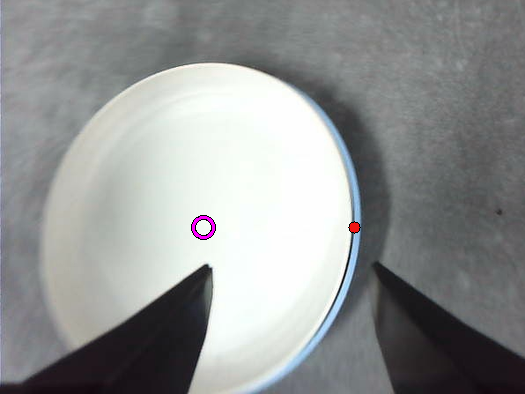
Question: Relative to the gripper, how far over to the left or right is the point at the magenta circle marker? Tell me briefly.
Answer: About 5.6cm to the left.

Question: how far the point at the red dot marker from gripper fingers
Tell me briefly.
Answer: Something like 8.4cm.

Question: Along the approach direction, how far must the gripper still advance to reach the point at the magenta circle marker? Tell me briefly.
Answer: It's 12.6cm.

